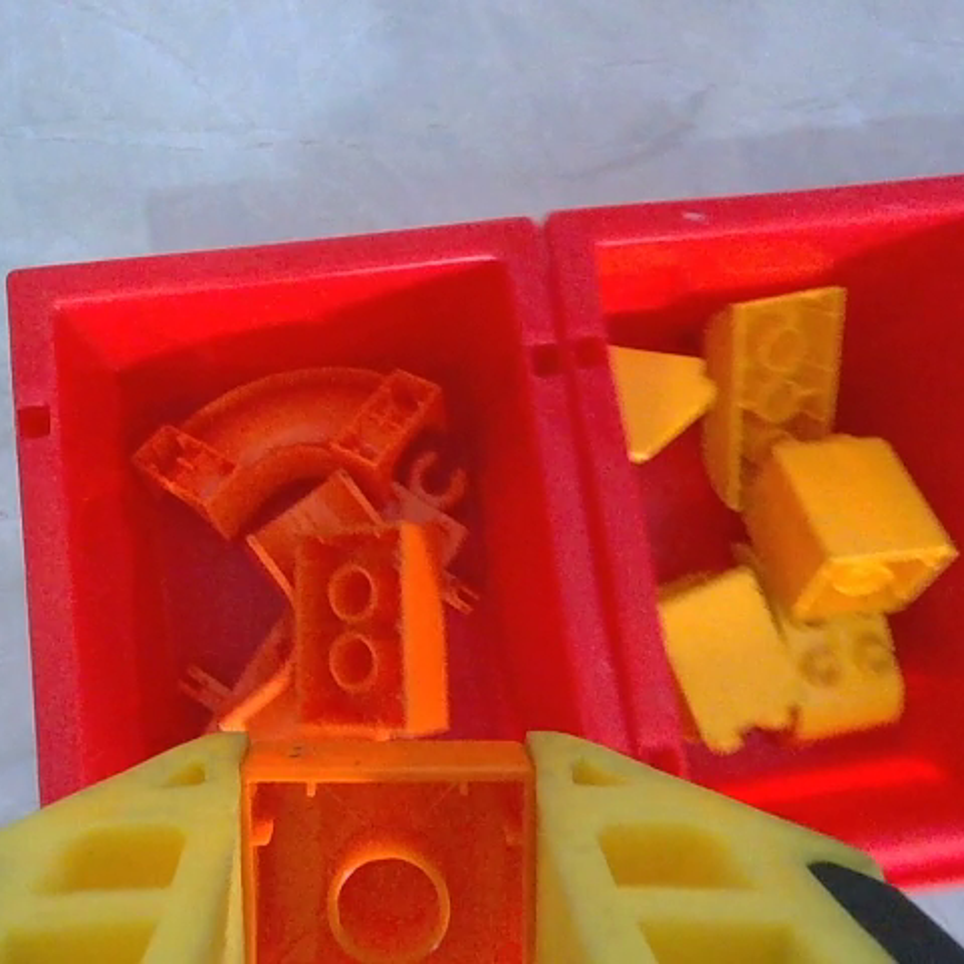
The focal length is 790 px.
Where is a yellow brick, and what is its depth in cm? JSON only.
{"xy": [846, 533], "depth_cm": 20.4}
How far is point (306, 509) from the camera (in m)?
0.213
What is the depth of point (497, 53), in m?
0.275
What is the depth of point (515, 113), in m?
0.271
